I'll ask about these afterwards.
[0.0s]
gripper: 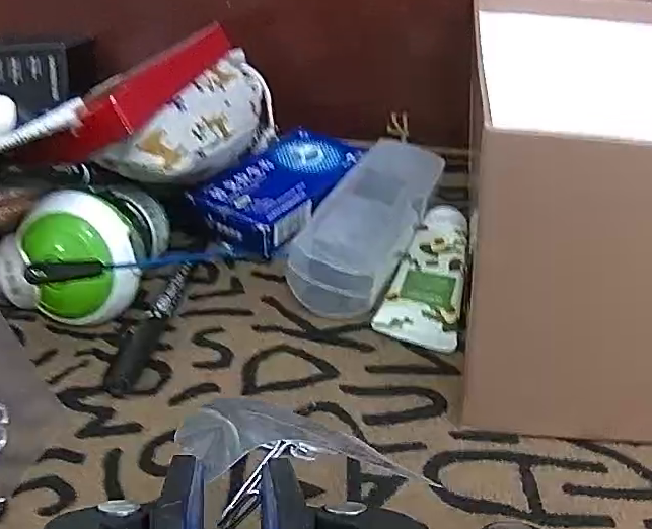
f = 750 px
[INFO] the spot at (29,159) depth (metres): 0.320
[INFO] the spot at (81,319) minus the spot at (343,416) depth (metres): 0.047
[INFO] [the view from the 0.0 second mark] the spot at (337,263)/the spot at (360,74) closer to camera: spot at (337,263)
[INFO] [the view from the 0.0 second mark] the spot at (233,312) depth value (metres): 0.346
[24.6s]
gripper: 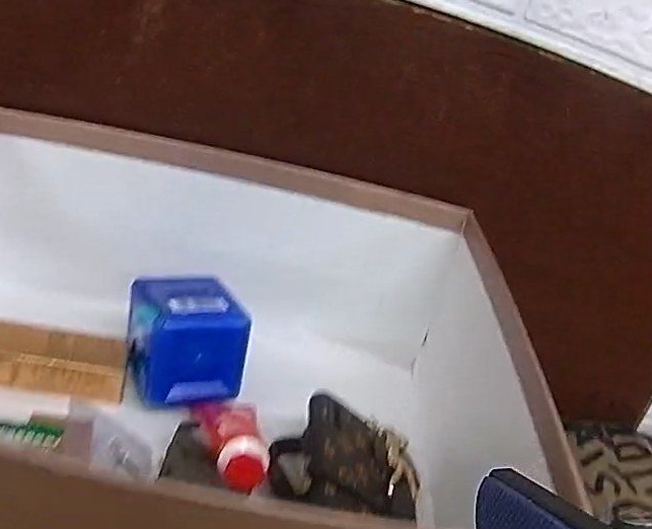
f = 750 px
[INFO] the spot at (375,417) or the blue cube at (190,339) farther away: spot at (375,417)
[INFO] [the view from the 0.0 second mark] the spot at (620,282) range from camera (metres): 0.235
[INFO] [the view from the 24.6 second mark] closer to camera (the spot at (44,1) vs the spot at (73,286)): spot at (44,1)
